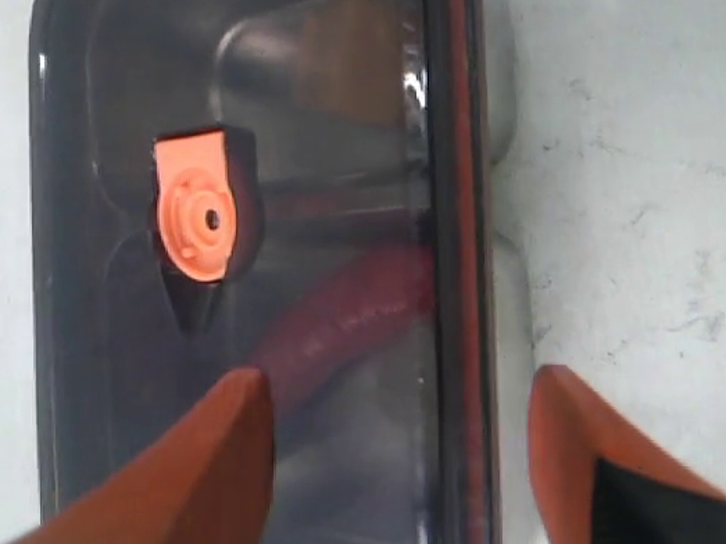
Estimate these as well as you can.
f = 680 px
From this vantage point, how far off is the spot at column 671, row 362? 7.1 in.
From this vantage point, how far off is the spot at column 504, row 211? 7.9 in.
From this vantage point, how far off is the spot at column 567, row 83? 7.4 in.
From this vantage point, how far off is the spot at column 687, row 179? 6.8 in.
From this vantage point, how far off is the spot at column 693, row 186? 6.8 in.
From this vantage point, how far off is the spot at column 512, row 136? 7.8 in.
